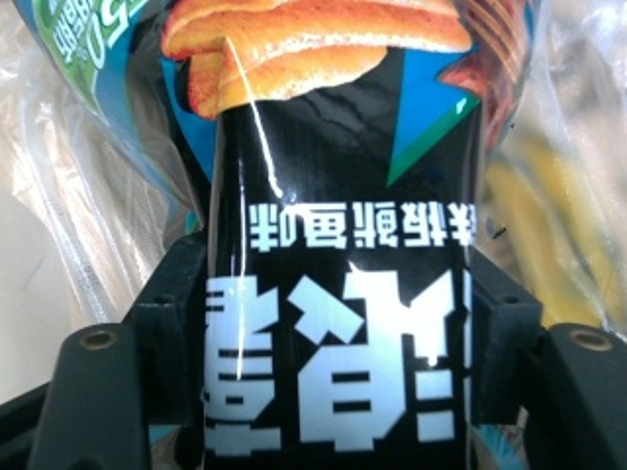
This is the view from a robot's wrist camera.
| farther from camera (pixel (410, 347) vs pixel (610, 286)) | pixel (610, 286) |
| pixel (26, 167) farther than pixel (330, 435) by | 83 millimetres |
| deeper object, the black snack packet at (341, 324) vs pixel (610, 98) | pixel (610, 98) |
| spatial distance pixel (610, 98) to the black snack packet at (341, 324) | 146 millimetres |
| pixel (569, 318) depth (from camera) | 175 millimetres |
